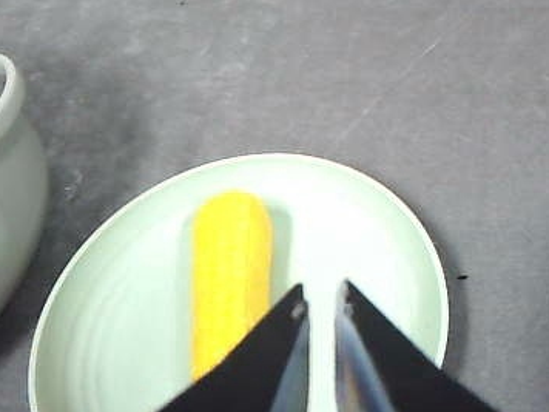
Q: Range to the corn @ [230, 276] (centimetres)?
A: 33.4
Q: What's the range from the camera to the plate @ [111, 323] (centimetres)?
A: 37.4
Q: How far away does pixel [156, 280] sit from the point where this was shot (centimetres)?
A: 38.6
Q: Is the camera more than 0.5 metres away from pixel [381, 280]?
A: No.
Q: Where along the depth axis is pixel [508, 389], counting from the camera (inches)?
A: 12.3
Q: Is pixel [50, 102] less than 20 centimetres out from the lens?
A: No.
